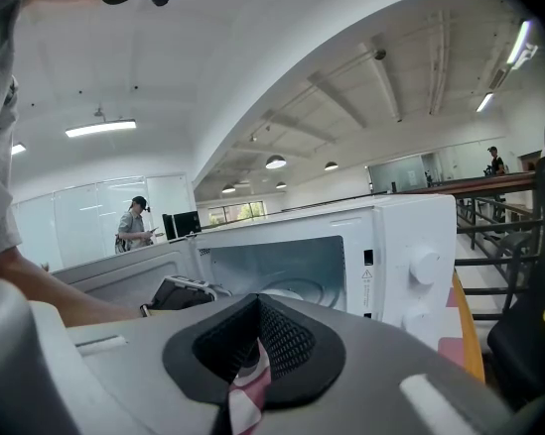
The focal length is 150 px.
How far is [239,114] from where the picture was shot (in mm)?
1593

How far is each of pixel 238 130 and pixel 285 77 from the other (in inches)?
37.31

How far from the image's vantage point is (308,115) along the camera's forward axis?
3888mm

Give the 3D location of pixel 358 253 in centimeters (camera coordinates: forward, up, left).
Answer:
(19.2, -4.9, -12.0)

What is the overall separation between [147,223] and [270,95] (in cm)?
338.7

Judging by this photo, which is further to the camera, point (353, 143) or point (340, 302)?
point (353, 143)

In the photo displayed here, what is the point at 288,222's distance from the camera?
224 millimetres

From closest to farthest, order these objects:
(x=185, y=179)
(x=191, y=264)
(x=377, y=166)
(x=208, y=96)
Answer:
1. (x=191, y=264)
2. (x=208, y=96)
3. (x=185, y=179)
4. (x=377, y=166)

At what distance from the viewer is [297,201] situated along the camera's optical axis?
19.506ft

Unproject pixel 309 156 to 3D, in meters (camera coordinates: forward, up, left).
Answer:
(5.630, 2.415, -1.468)

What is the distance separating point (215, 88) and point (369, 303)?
298.6cm

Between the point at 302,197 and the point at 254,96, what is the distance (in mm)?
4739

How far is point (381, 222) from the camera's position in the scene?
15.9cm

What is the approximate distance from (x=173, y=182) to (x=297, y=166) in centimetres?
457.2

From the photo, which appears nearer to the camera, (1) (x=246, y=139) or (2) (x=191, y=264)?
(2) (x=191, y=264)

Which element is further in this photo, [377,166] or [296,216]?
[377,166]

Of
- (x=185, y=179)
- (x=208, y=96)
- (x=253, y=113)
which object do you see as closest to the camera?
(x=253, y=113)

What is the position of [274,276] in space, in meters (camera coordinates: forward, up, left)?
(0.508, -0.209, -0.009)

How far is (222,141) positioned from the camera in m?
1.992

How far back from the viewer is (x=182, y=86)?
198.7 centimetres

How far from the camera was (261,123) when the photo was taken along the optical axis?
3473 mm

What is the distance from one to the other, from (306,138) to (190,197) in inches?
164.27

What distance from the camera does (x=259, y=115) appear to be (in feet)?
5.239
